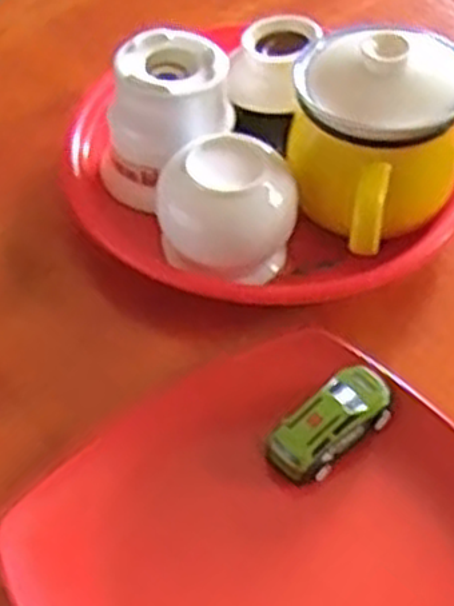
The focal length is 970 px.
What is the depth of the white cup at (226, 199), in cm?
52.2
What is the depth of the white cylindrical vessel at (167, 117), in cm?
55.7
